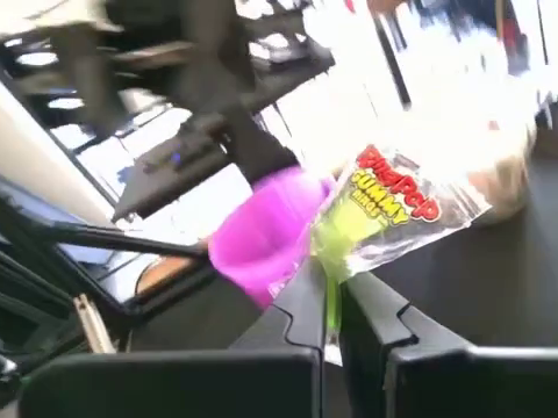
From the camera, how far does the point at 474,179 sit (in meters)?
0.420

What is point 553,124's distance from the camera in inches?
20.15

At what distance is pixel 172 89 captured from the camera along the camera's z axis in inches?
9.80

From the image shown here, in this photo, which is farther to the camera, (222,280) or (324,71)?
(324,71)

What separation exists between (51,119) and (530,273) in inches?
16.99

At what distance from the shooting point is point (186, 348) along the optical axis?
55.0cm

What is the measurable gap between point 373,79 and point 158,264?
7.656 ft

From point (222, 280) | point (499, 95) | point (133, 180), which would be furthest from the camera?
point (133, 180)

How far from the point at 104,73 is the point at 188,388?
0.232m

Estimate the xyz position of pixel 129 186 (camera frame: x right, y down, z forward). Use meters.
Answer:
(-0.463, -0.071, 1.198)

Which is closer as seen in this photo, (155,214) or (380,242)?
(380,242)

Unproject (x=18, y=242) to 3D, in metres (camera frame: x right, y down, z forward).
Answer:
(-0.376, 0.048, 0.562)

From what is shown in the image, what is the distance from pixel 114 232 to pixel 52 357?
0.965ft

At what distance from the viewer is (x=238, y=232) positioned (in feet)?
1.679

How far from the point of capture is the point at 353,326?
7.9 cm

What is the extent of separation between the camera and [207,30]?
9.23 inches

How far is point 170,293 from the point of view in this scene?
2.199ft

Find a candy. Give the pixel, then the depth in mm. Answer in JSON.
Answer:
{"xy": [402, 215], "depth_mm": 87}
